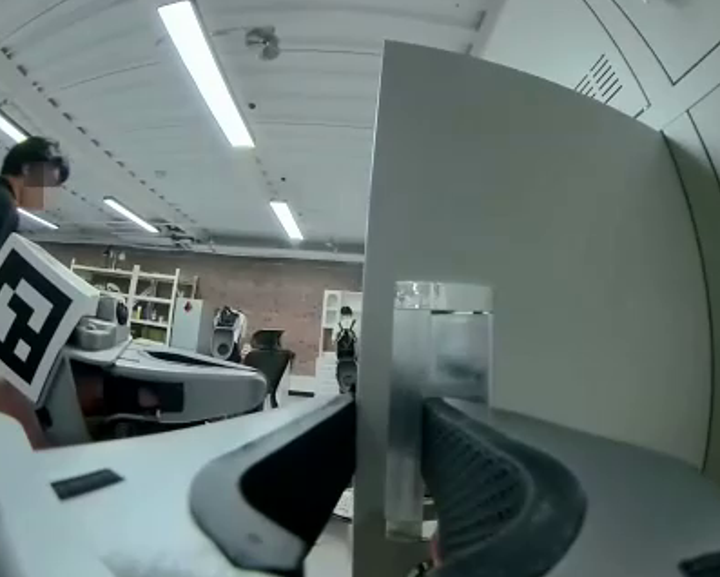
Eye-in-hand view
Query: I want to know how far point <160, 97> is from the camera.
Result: 172 centimeters.
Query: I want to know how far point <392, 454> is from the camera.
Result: 11 centimeters.
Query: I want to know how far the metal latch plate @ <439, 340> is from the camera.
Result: 11 centimeters.
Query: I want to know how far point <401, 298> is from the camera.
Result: 11 centimeters.
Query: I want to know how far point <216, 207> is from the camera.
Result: 372 centimeters.
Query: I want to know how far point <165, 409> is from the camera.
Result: 14 centimeters.
